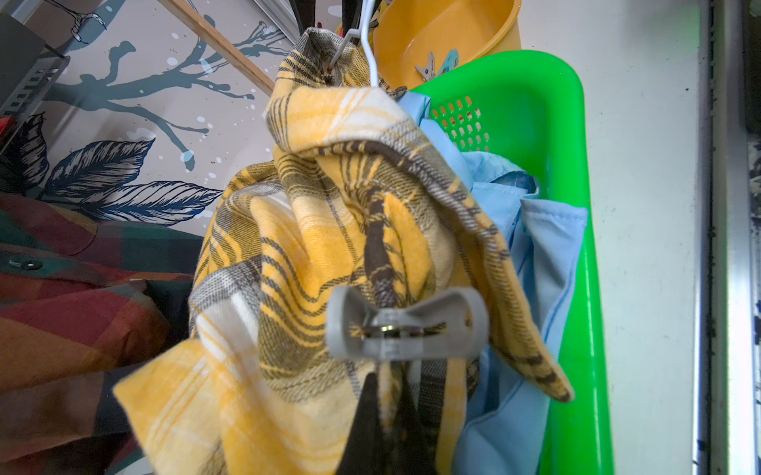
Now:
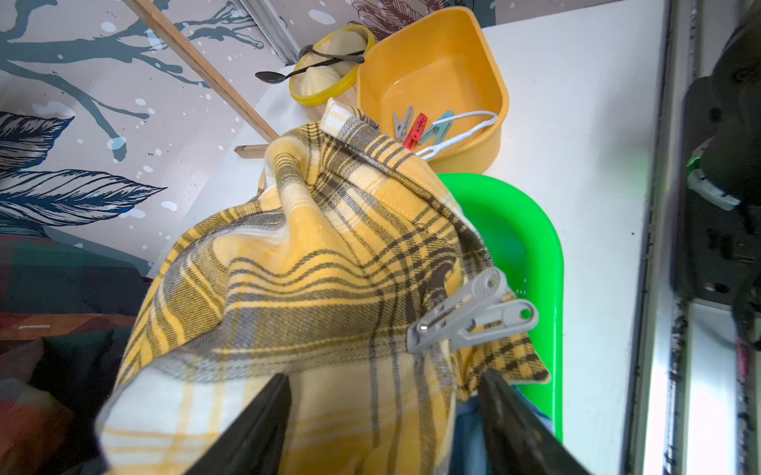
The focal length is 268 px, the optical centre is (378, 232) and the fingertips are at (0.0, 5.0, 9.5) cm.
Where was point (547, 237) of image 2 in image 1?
[565, 83]
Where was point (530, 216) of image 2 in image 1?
[544, 69]
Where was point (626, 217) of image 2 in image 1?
[677, 74]
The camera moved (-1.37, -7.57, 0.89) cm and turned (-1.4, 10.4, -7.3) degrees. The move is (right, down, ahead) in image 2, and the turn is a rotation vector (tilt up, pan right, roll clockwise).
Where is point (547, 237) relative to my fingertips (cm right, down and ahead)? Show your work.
Same point in image 1: (565, 83)
Lens distortion: small
Without the rotation = (565, 83) rotated by (1.4, -10.4, 7.3) degrees = (517, 110)
Disparity in y = 110 - 237 = -127 px
Pixels from centre = 110 - 232 = -122 px
Depth = (focal length * move down - pixels from centre * move ahead) / disparity = (268 * (-7.57) - (-122) * 0.89) / (-127) = (-2028.76 - (-108.58)) / (-127) = -1920.18 / (-127) = 15.1 cm
Right of the camera = (x - centre x) * depth / focal length = (547 - 378) * 15.1 / 268 = 9.5 cm
Down from the camera = (y - centre y) * depth / focal length = (237 - 232) * 15.1 / 268 = 0.3 cm
Offset = (right, down, depth) - fingertips = (9.5, 0.3, 15.1) - (0.0, 5.0, 9.5) = (9.5, -4.7, 5.6) cm
Would closing now pinch that exact spot? no
